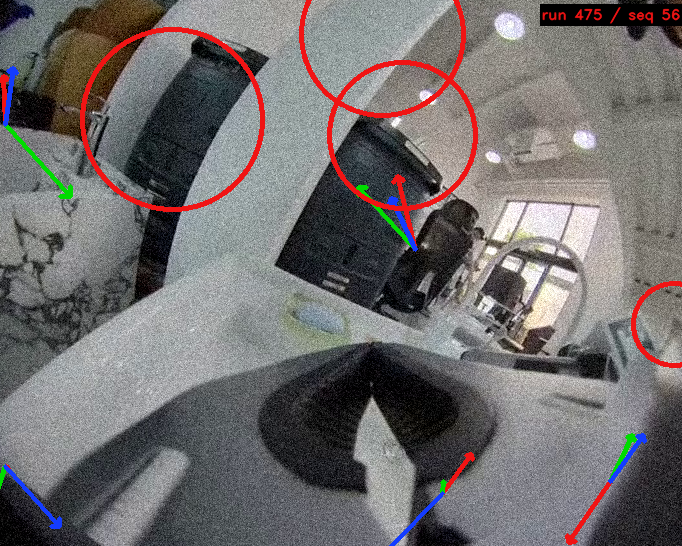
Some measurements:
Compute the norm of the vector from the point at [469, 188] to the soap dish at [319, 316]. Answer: 23.4 feet
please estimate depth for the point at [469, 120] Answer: 13.6 feet
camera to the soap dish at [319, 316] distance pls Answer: 1.0 feet
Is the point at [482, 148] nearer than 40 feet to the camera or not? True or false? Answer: true
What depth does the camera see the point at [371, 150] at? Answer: 2.0 feet
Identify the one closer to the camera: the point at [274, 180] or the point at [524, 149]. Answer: the point at [274, 180]
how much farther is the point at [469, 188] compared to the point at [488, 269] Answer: 16.1 feet
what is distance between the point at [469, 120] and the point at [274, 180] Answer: 23.6 feet
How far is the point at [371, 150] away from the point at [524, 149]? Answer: 21.0 feet
